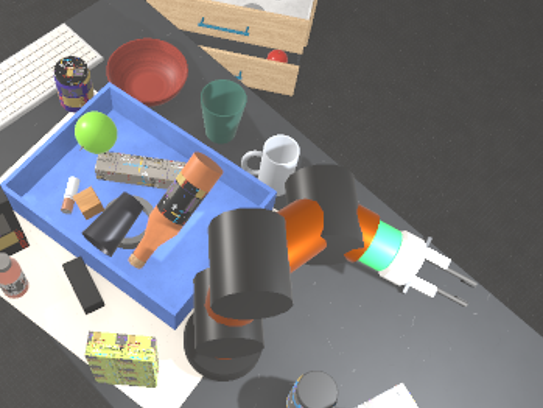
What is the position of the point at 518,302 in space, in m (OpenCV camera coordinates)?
(0.757, 0.305, 2.115)

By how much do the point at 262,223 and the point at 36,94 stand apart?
2.383ft

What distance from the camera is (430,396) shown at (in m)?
1.154

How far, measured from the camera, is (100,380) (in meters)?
1.079

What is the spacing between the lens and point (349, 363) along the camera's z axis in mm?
1164

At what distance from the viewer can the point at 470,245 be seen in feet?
7.200

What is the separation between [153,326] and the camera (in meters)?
1.153

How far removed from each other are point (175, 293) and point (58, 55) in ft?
1.924

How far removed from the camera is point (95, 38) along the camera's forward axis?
1.451 meters

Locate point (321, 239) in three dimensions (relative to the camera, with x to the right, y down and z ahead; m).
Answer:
(0.067, 0.048, 0.918)

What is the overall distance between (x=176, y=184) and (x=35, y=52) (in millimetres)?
517

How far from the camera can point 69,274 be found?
1.149 meters

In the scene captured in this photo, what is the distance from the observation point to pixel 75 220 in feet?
4.037

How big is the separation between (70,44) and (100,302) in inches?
23.41

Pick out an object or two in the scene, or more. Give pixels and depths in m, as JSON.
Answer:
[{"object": "bottle", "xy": [10, 276], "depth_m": 1.078}, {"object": "jar", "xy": [311, 397], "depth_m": 1.020}, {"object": "box", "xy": [137, 170], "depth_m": 1.255}]
